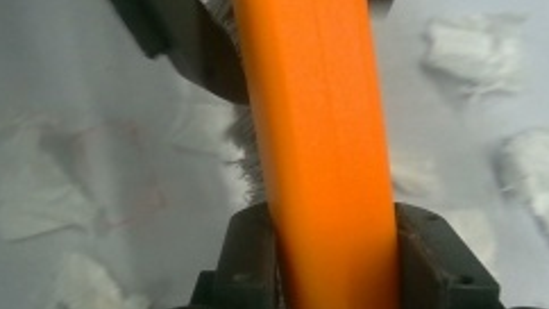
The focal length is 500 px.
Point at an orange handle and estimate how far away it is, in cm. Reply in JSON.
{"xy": [302, 14], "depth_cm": 7.8}
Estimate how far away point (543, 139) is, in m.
0.234
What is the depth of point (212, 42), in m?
0.107
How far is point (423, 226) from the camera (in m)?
0.092
